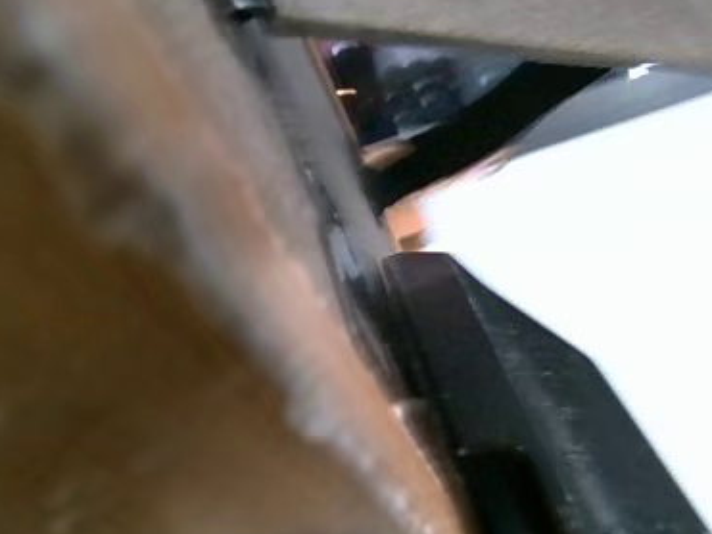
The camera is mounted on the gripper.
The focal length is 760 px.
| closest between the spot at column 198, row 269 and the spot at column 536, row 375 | spot at column 198, row 269 |
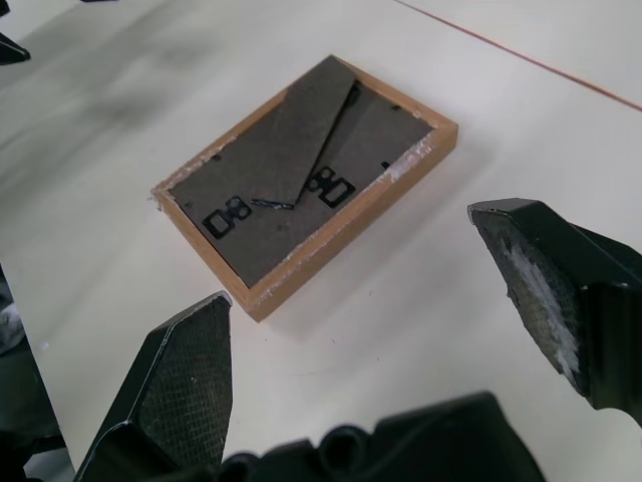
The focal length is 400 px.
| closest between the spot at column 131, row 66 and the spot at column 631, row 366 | spot at column 631, row 366 |
